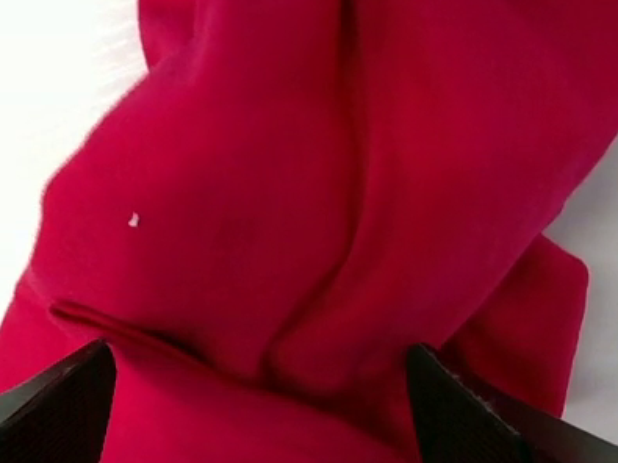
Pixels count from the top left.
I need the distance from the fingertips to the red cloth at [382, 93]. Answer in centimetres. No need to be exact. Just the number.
7

